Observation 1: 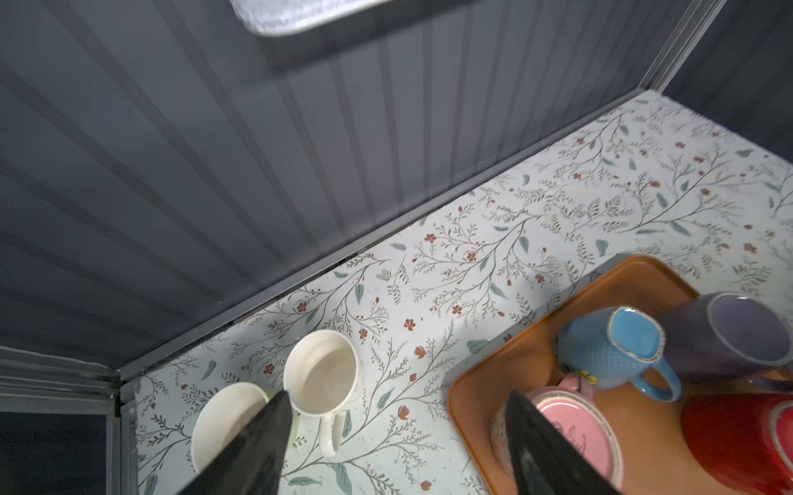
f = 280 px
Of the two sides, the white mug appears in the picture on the left.
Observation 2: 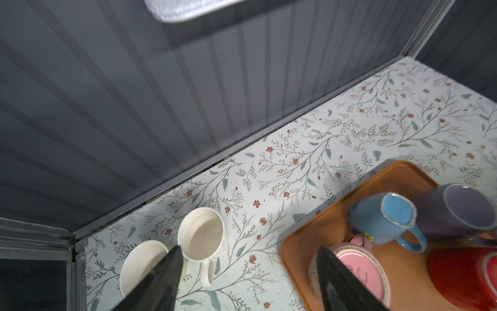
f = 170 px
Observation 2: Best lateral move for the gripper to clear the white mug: right.
